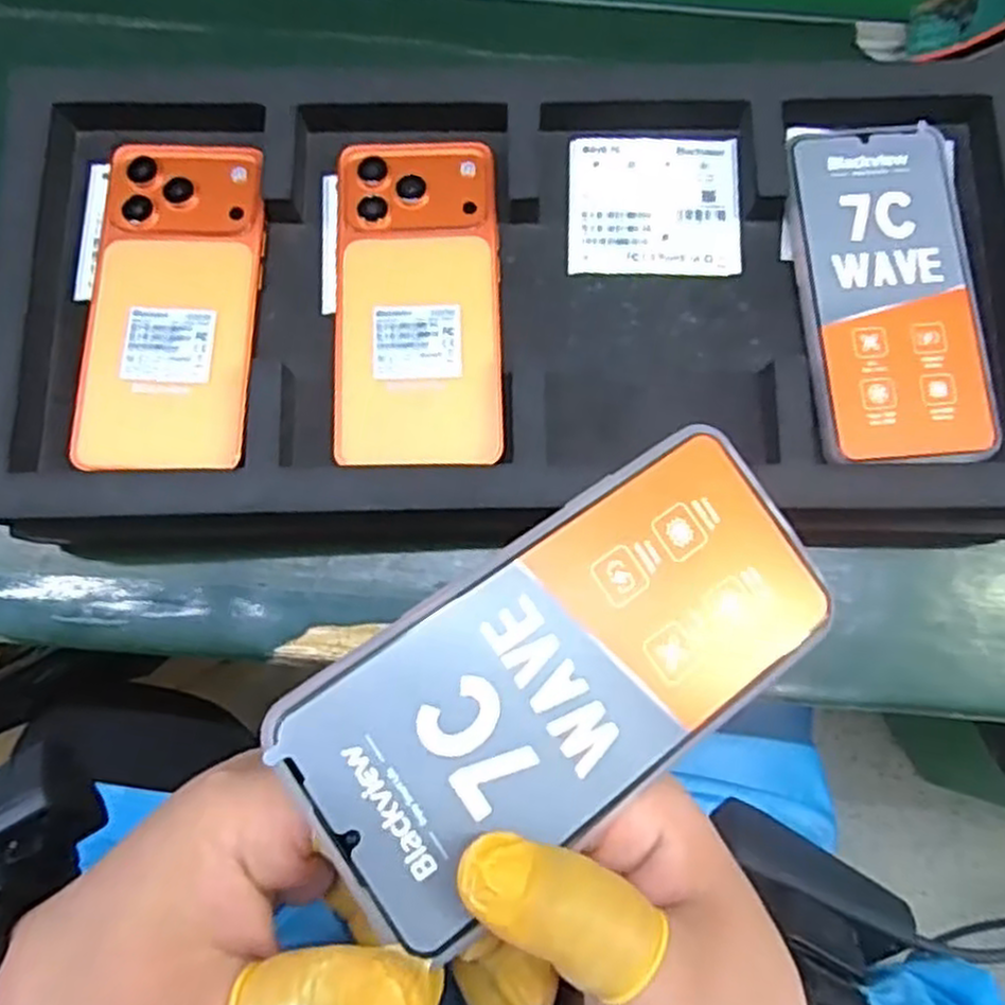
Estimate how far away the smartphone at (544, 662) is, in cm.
22.9
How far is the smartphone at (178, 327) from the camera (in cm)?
36.7
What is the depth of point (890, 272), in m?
0.36
